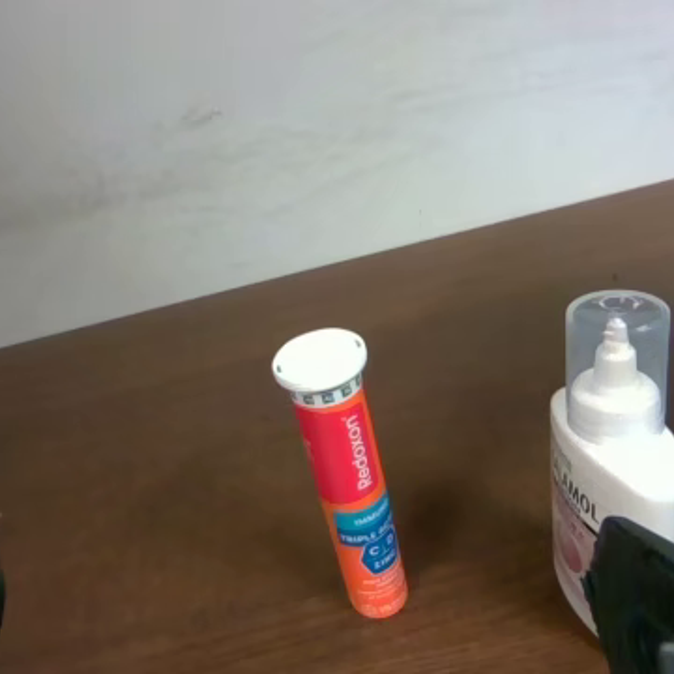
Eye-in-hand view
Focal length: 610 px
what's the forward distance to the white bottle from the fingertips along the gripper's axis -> The white bottle is 8.9 centimeters ahead.
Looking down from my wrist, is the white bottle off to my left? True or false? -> False.
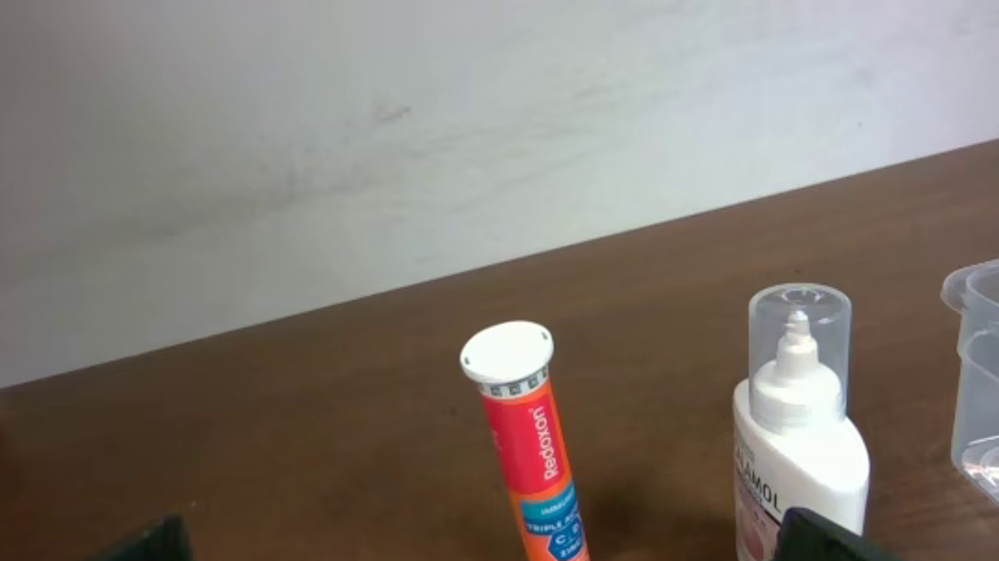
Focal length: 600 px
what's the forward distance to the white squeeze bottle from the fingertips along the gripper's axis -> The white squeeze bottle is 9.0 centimeters ahead.
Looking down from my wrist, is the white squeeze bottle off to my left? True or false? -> False.
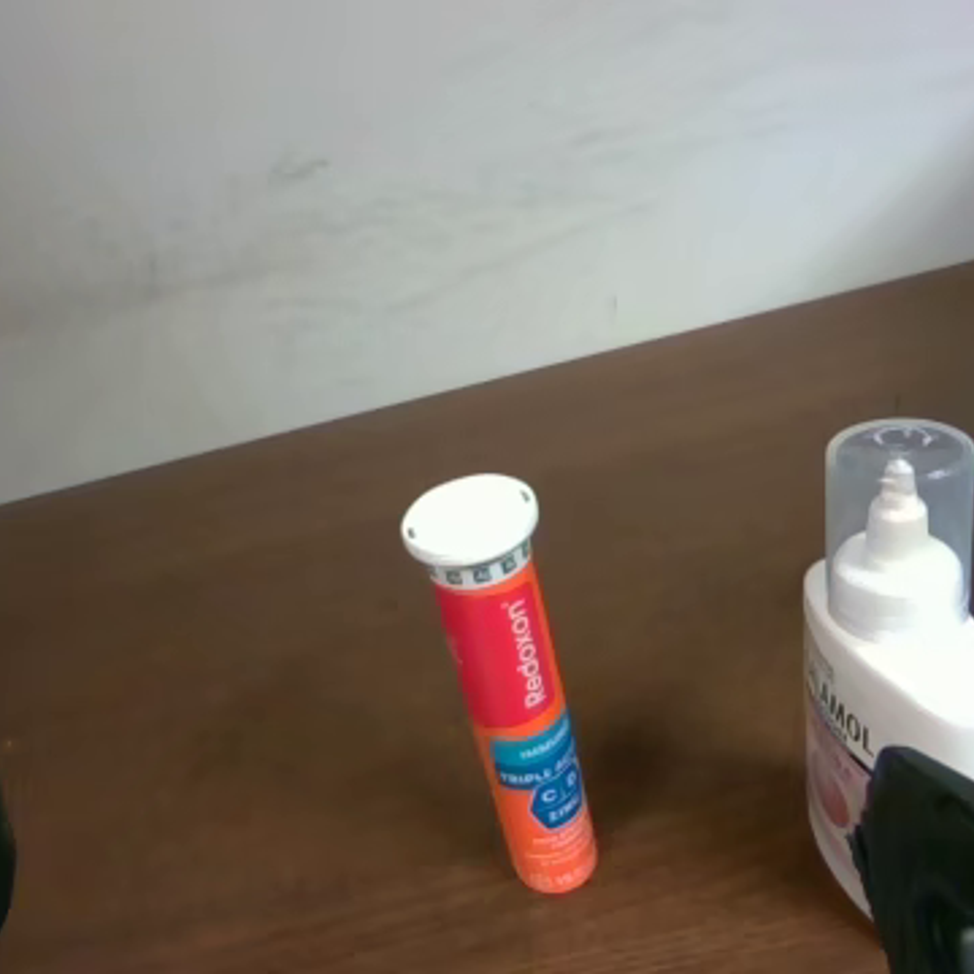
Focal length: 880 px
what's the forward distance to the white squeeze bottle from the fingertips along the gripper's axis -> The white squeeze bottle is 9.0 centimeters ahead.
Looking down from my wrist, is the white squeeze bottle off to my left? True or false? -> False.
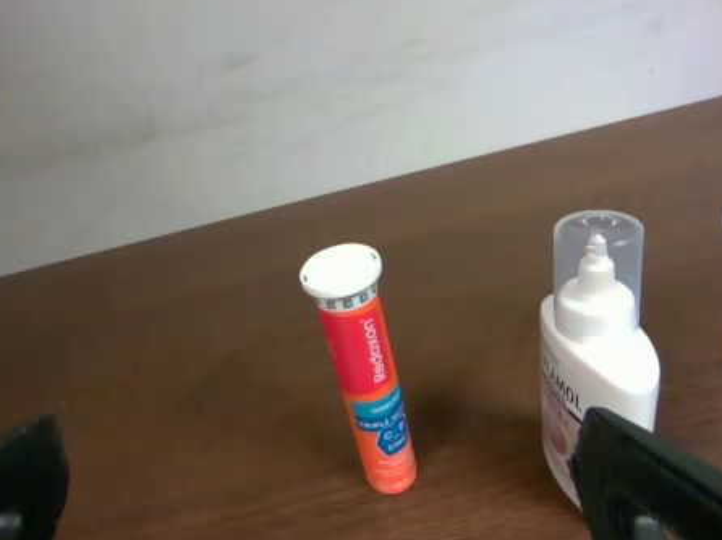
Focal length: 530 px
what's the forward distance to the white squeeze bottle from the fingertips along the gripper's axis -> The white squeeze bottle is 9.0 centimeters ahead.
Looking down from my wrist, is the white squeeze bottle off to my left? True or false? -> False.
